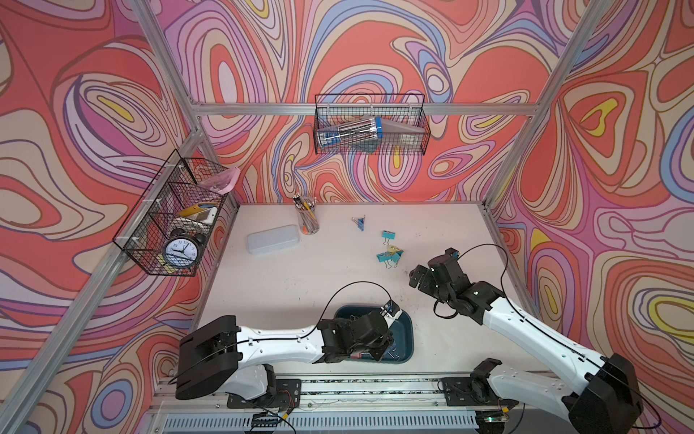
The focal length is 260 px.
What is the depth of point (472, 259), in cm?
72.7
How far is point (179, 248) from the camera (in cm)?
68.6
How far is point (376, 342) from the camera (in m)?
0.600
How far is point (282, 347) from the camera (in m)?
0.487
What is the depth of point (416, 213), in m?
1.183
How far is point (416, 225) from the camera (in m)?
1.150
